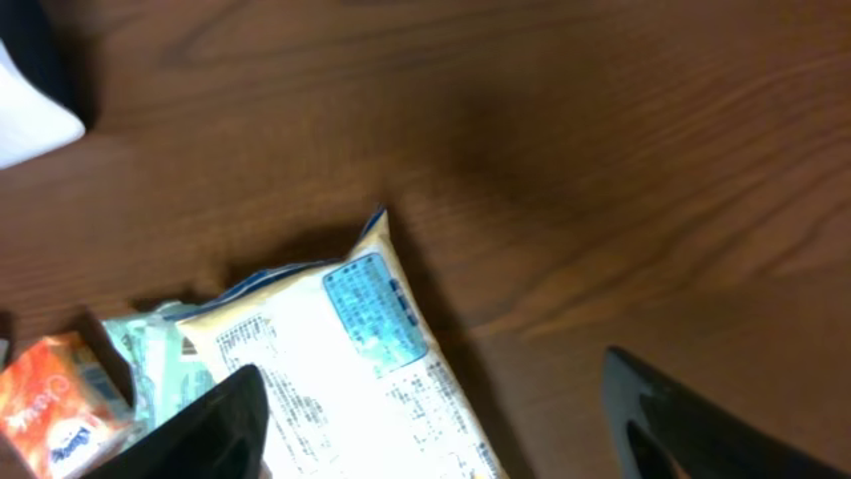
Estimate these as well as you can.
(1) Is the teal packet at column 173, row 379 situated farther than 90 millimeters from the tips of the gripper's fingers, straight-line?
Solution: Yes.
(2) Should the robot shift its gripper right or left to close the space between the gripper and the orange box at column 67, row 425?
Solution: Left.
